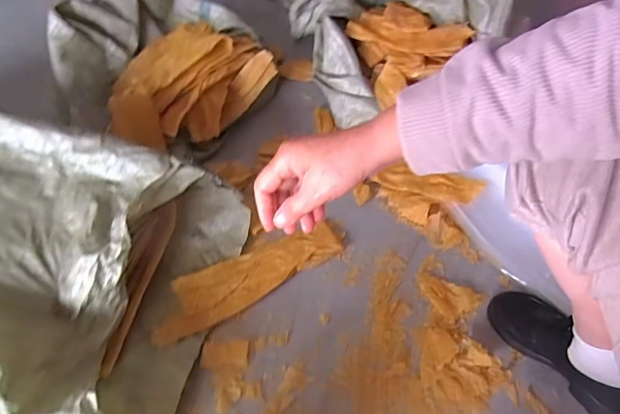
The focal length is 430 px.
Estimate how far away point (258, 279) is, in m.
0.754
